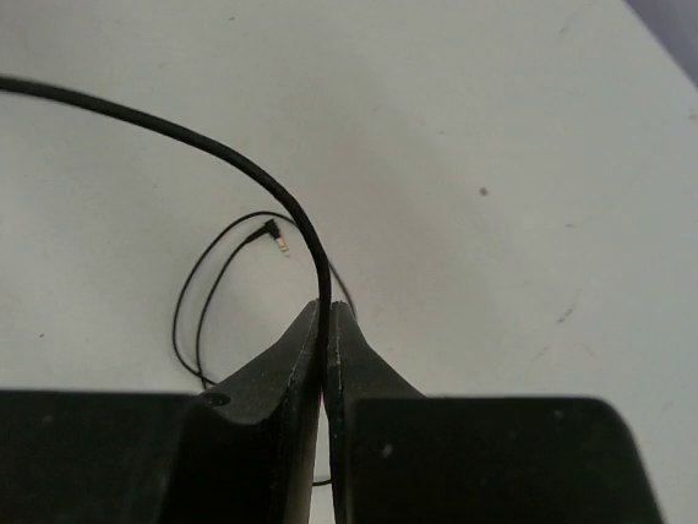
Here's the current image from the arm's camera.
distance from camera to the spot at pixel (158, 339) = 0.315 m
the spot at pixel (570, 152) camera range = 0.378 m
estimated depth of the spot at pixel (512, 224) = 0.363 m
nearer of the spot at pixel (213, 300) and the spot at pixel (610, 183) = the spot at pixel (213, 300)
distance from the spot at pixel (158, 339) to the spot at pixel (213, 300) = 0.043 m
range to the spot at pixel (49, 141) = 0.321 m
